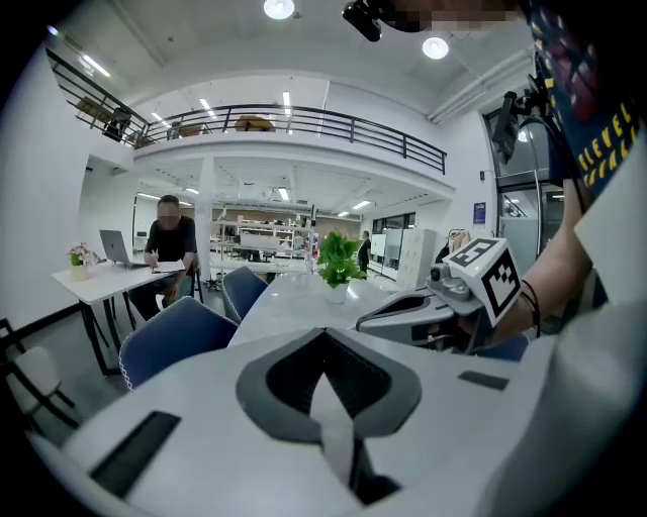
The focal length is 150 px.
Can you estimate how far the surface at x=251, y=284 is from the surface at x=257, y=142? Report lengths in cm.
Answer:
~276.4 cm
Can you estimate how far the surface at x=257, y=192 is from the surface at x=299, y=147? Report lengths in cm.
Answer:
~110.3 cm
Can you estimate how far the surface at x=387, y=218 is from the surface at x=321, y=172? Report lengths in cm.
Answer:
~358.4 cm
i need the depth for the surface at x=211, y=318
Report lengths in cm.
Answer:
~42.0 cm
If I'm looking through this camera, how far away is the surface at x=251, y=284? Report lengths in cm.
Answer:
~77.6 cm
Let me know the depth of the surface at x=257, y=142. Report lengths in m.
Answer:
~2.260 m
